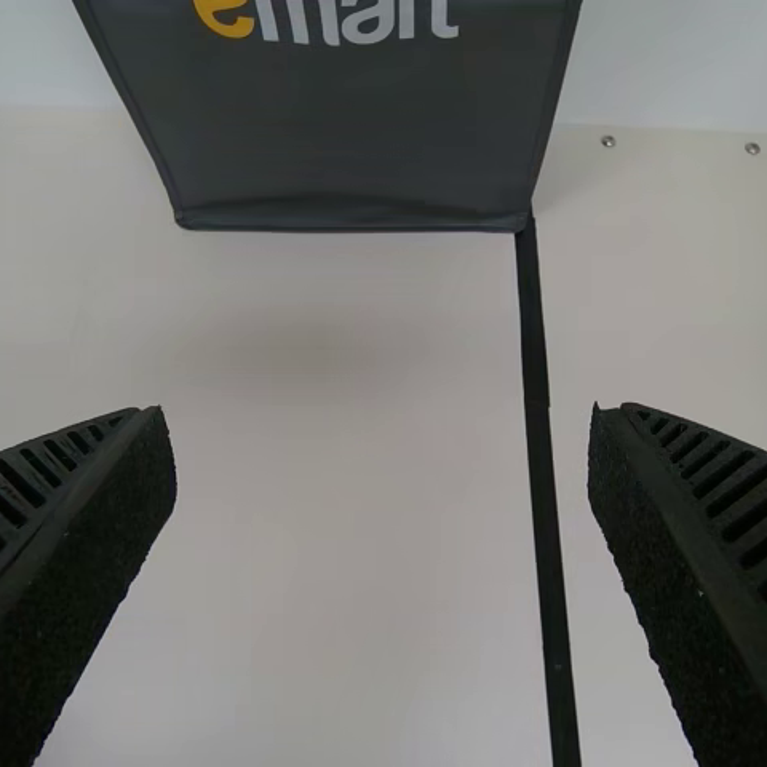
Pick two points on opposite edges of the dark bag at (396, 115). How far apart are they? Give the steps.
True size: about 28.9 cm
Endpoints: (131, 115), (552, 115)
Size in pixels = 552 - 131 = 421 px
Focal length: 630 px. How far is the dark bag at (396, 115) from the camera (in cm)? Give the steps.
Distance = focal length * true size / size in pixels = 630 * 28.9 / 421 = 43.2 cm
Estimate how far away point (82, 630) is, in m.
0.084
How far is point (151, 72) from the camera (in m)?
0.392
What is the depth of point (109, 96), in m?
0.570
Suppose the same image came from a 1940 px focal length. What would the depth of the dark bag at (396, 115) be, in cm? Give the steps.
Distance = focal length * true size / size in pixels = 1940 * 28.9 / 421 = 133.2 cm
